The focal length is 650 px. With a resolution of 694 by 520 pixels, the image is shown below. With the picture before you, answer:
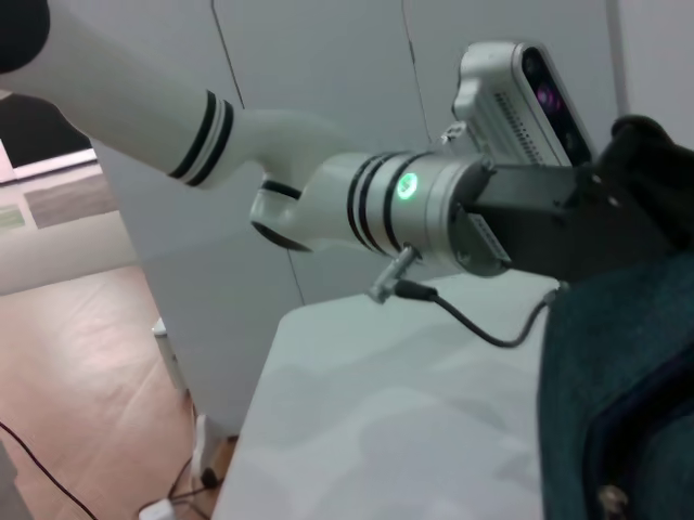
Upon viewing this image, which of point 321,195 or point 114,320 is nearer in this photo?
point 321,195

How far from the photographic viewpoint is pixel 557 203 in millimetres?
272

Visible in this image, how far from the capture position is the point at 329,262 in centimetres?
141.6

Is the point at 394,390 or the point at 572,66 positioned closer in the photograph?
the point at 394,390

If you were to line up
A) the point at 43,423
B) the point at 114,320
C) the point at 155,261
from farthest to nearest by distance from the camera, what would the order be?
the point at 114,320, the point at 43,423, the point at 155,261

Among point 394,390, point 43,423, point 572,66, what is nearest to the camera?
point 394,390

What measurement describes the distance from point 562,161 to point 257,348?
4.150 ft

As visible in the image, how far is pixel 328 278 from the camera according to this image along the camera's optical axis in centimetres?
143.4

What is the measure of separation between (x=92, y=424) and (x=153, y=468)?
16.34 inches

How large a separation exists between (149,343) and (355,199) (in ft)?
7.68

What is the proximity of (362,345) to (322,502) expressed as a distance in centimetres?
19.3

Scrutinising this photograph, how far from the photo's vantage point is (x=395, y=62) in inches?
46.46

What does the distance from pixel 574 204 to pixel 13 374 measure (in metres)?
2.75

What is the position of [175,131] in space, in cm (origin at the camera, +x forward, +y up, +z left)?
(39.4, 7.8, 10.7)

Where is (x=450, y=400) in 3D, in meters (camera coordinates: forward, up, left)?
(0.475, -0.100, -0.069)

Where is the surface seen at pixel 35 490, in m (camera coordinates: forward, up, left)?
(1.828, -0.630, 0.881)

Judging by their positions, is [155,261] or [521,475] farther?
[155,261]

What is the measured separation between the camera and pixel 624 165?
0.804ft

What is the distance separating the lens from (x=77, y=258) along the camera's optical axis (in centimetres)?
365.7

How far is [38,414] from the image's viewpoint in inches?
87.51

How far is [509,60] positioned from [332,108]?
0.92 meters

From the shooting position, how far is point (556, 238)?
0.28 metres

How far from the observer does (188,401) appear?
2.07m
